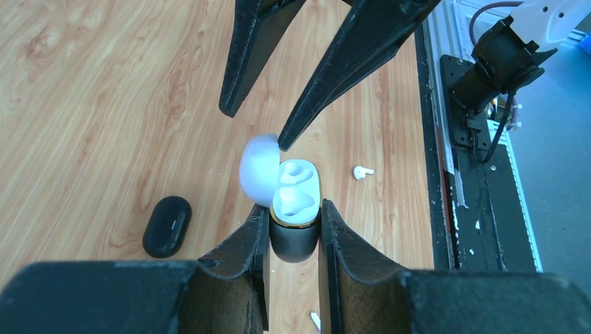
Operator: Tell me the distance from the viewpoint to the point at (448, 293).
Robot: 0.033 metres.
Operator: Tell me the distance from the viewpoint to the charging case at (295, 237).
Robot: 0.120 metres.
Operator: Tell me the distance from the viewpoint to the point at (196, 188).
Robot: 0.356 metres.
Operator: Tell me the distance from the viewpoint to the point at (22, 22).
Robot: 0.398 metres.
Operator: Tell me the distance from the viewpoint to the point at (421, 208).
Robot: 0.414 metres.
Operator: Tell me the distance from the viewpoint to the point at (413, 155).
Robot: 0.451 metres.
